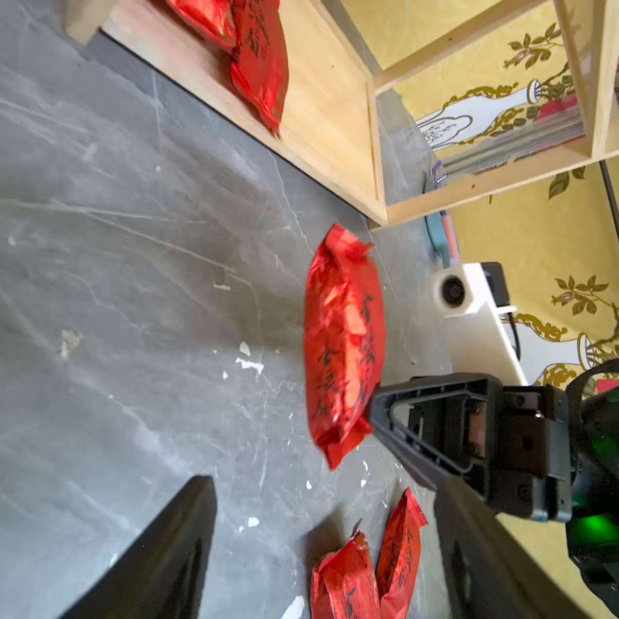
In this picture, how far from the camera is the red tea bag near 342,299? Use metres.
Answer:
0.14 metres.
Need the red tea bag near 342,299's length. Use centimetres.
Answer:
I'd put the red tea bag near 342,299 at 9 centimetres.
